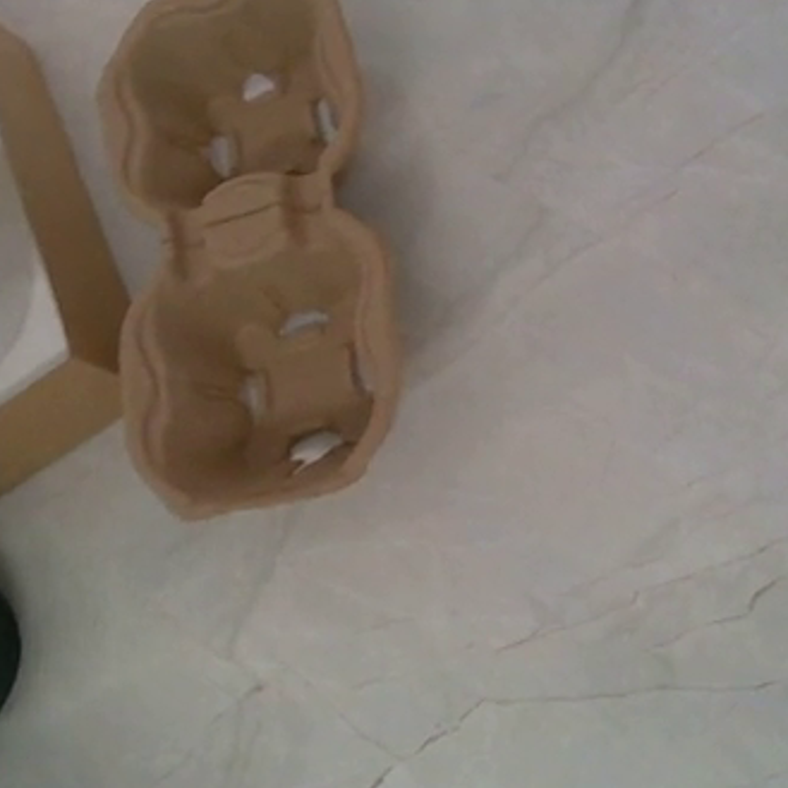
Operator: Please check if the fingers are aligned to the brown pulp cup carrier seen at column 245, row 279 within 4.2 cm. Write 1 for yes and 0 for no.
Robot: 0
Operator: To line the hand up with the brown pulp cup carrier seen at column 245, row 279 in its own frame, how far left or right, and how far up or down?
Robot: 5.9 cm left, 6.5 cm down
